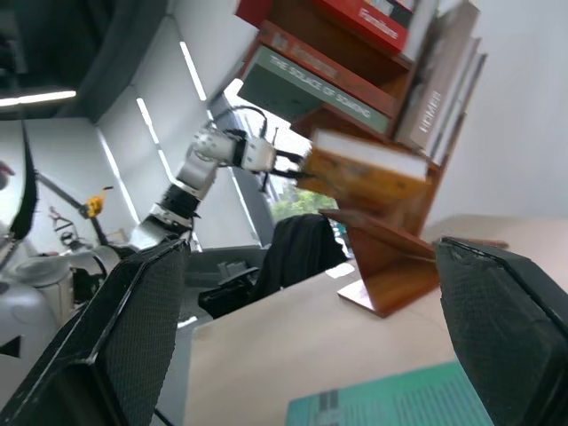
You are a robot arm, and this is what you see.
Of pixel (325, 157) and pixel (500, 403), which is a longer way from the camera? Reply in plain English. Answer: Pixel (325, 157) sits farther back.
Estimate the distance between the camera and pixel (155, 286). Reply in plain English. Answer: Somewhere near 0.078 m.
Estimate the depth separation of pixel (341, 296) relative to pixel (532, 385). Reply in plain English. Answer: Approximately 0.601 m.
Quick one: pixel (157, 362) or pixel (214, 141), which is farther out from the camera? Reply in plain English. Answer: Pixel (214, 141), it's more distant.
How distant is pixel (157, 362) from pixel (214, 141)? Reply in plain English. Answer: The distance is about 0.497 m.
